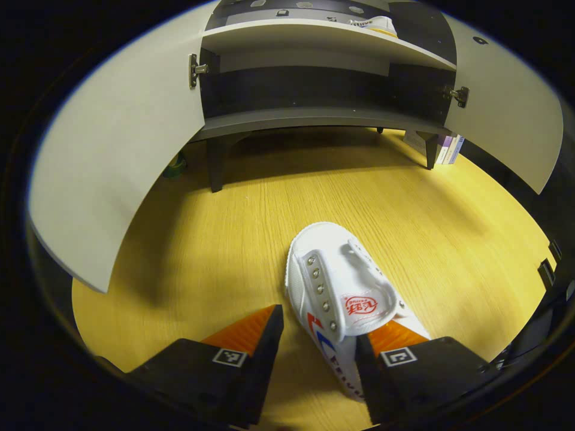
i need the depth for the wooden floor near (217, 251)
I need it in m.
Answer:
0.223 metres
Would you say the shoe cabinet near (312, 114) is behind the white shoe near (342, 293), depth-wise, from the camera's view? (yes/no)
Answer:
yes
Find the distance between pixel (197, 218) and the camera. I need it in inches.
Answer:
10.4 inches
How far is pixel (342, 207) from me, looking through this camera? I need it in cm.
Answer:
26.4 centimetres
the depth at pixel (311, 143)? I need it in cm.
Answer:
42.2 centimetres
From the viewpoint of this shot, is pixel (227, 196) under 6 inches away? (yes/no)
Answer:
no
